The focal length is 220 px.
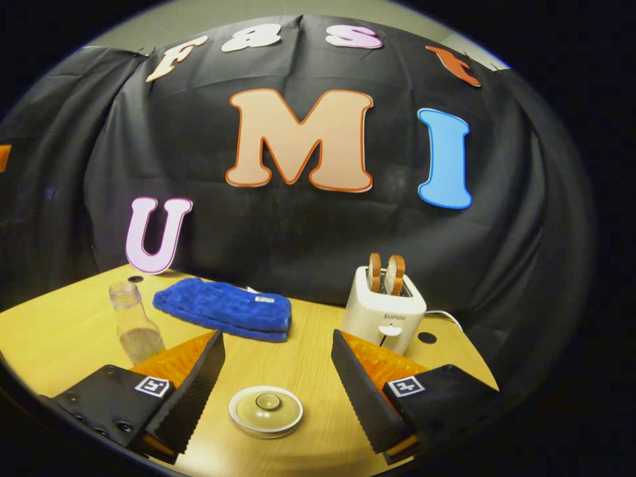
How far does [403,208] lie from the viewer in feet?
1.665

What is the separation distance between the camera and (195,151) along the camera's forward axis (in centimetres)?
49.3

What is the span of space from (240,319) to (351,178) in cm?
44.9

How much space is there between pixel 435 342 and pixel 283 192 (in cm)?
58.3

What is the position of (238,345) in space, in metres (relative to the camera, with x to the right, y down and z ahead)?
(-0.147, 0.240, 0.345)

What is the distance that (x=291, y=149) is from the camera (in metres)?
0.492

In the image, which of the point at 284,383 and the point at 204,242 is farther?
the point at 204,242

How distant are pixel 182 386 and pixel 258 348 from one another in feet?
1.114

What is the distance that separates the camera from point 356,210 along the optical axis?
1.732 feet

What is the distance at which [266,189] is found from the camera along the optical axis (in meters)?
0.537

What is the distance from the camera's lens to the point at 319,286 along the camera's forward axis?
1.914 feet

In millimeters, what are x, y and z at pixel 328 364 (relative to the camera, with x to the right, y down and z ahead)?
(31, 263, 332)

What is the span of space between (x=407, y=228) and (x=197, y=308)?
0.557 m

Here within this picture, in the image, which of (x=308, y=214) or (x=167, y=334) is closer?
(x=167, y=334)

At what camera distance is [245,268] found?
23.85 inches

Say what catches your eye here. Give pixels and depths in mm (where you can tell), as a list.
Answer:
- bench (56, 338)
- glossy white toaster (384, 318): 288 mm
- round cream ceramic teacup lid (265, 411)
- fuzzy blue folded towel (225, 309): 414 mm

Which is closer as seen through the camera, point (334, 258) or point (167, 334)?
point (167, 334)

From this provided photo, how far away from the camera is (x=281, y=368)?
0.304 meters
